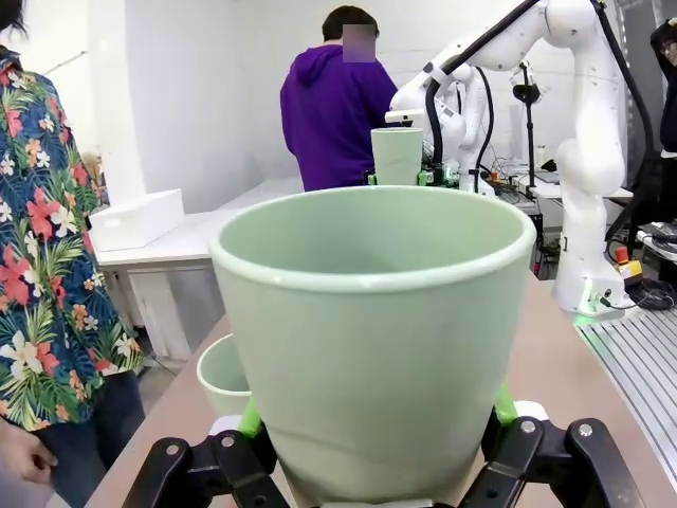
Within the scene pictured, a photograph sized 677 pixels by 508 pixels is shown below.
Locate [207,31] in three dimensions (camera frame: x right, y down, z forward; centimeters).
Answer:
(-98.7, -171.0, 238.0)

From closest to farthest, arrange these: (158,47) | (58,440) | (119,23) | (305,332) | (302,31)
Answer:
(305,332) → (58,440) → (119,23) → (158,47) → (302,31)

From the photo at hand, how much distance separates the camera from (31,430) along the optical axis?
42.1 cm

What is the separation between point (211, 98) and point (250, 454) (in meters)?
2.836

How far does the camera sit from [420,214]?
0.117m

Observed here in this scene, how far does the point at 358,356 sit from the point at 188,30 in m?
2.776

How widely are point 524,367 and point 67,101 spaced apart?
3.341 m

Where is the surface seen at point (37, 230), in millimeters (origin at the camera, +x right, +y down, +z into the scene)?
(-471, -48, 463)

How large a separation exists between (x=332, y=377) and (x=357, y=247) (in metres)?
0.063

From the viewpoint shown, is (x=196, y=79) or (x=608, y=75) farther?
(x=196, y=79)

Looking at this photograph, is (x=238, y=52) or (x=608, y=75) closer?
(x=608, y=75)

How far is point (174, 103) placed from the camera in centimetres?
201.9

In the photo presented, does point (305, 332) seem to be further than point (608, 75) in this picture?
No

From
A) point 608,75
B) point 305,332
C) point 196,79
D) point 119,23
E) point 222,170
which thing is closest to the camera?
point 305,332

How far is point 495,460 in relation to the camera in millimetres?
76

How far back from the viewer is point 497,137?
288.4 cm

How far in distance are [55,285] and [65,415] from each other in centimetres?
20.9

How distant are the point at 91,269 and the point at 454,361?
66.4cm

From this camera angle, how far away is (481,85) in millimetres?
1676

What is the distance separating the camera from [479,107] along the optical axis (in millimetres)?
1714

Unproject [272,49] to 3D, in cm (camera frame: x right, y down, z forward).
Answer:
(-62.2, -193.4, 310.2)

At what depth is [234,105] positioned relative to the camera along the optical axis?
2.912 metres

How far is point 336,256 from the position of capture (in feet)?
0.404
